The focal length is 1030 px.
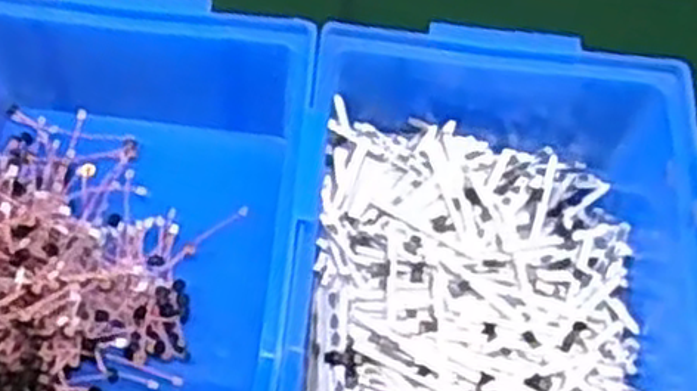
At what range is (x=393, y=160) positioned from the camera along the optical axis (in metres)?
0.355

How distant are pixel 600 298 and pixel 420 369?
6.6 cm

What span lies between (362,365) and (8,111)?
0.534 feet

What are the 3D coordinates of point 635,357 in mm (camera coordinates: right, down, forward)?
(93, 52, 340)

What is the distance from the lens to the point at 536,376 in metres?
0.328

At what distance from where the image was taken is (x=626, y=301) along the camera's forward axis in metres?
0.352

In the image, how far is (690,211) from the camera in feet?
1.055

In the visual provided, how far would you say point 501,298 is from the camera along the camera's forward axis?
343 millimetres

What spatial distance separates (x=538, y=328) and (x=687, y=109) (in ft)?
0.278

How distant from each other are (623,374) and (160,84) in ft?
0.612

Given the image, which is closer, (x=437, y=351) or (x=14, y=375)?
(x=14, y=375)

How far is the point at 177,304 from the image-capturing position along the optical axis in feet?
1.127

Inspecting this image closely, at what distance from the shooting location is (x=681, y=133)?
333 mm

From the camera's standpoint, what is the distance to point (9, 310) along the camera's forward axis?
0.927 feet

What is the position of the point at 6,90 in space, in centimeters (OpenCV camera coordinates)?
(-12.9, -3.9, 37.9)

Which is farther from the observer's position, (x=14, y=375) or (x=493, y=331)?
(x=493, y=331)

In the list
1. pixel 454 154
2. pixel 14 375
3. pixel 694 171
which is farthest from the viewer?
pixel 454 154

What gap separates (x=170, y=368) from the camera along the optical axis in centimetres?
33.5

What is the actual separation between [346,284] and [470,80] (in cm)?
8.6

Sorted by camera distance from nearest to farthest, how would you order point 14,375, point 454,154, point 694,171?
point 14,375, point 694,171, point 454,154

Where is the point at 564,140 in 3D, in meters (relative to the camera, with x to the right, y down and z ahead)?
(0.080, -0.020, 0.388)

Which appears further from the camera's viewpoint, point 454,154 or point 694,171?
point 454,154

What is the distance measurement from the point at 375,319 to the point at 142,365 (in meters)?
0.078
